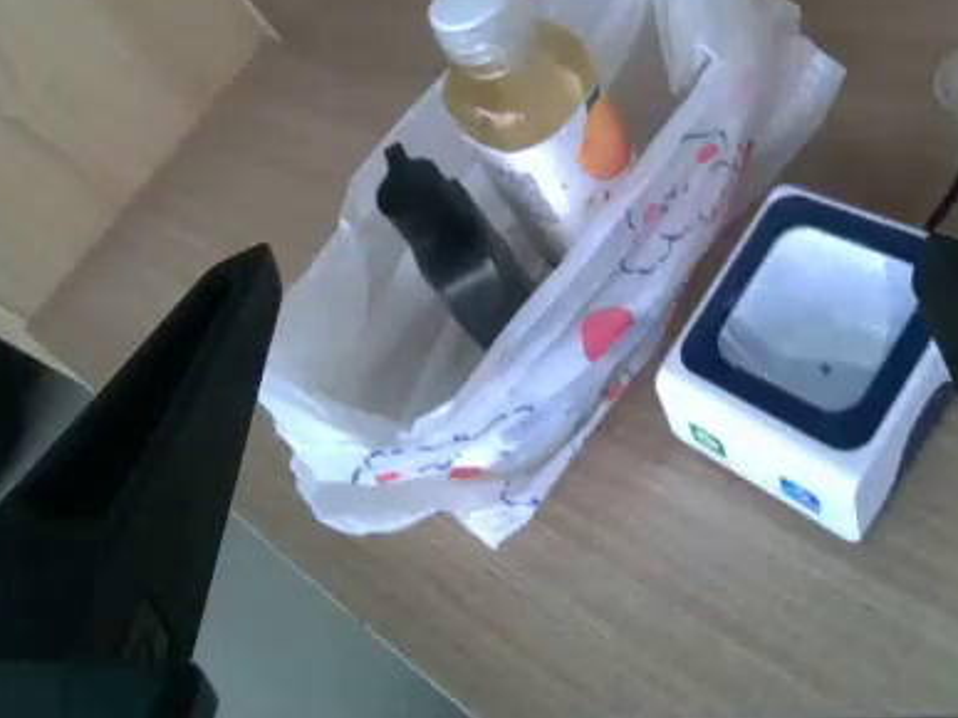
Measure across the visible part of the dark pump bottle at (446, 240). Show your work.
True size ≈ 3.7 cm
Edge pixels: (415, 263), (482, 215)
Size in the image = √((482 − 415)² + (263 − 215)²) = 82 px
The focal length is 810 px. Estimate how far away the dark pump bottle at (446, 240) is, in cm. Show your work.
Distance = focal length × true size / size in the image = 810 × 3.7 / 82 = 36.5 cm
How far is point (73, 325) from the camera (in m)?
0.617
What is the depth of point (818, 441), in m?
0.295
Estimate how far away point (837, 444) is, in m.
0.293
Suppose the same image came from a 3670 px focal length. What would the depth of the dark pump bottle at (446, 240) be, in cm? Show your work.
Distance = focal length × true size / size in the image = 3670 × 3.7 / 82 = 165.6 cm
